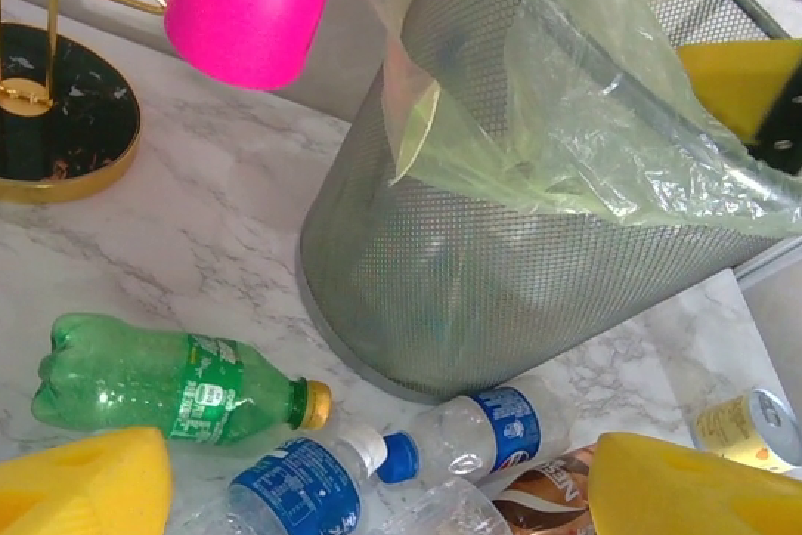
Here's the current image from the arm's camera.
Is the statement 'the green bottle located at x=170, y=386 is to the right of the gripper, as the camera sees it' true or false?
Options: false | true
false
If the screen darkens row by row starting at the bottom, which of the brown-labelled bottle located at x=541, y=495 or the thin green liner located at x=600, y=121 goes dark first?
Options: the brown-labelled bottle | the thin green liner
the brown-labelled bottle
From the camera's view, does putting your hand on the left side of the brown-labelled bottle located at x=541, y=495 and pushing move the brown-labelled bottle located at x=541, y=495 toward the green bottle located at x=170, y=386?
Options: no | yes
no
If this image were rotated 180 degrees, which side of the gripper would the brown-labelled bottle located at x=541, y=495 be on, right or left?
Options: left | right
left
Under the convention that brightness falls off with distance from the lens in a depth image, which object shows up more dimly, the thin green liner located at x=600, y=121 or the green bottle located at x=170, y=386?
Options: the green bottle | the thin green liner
the green bottle
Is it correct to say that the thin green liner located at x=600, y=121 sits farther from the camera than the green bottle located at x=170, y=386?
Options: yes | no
no
